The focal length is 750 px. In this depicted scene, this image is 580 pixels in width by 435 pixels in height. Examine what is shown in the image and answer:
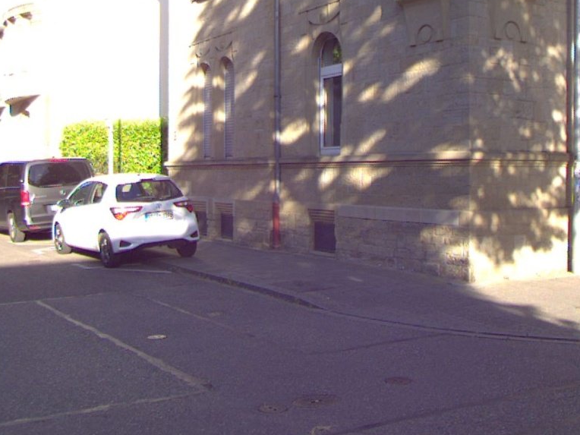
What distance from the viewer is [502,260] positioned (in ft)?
35.4

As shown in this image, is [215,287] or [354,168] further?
[354,168]

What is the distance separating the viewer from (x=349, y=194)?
40.9 ft

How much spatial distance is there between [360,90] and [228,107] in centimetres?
407

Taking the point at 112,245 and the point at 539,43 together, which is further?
the point at 112,245

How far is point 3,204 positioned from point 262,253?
787cm

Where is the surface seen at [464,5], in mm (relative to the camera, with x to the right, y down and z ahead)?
(2367, -2791, 10227)

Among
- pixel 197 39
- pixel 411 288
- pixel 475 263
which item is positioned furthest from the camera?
pixel 197 39

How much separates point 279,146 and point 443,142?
4.25 meters

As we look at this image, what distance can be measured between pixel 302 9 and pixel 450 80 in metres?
3.88

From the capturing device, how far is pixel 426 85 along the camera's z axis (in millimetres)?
10878

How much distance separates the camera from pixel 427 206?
10.9m

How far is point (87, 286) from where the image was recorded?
1029 cm

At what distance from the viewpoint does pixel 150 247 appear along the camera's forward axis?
45.5ft

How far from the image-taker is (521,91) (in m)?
11.0

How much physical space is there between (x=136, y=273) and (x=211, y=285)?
5.12 ft

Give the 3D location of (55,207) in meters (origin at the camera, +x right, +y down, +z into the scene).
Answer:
(-4.62, -0.18, 14.43)

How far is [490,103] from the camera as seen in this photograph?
34.9ft

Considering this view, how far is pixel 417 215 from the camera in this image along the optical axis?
11076mm

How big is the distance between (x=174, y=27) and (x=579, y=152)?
9.75 meters

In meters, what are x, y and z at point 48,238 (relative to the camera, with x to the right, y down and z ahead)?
(-5.37, 0.46, 16.35)

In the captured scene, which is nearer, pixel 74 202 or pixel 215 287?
pixel 215 287

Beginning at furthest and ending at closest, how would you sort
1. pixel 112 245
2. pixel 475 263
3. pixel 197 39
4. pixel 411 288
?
1. pixel 197 39
2. pixel 112 245
3. pixel 475 263
4. pixel 411 288
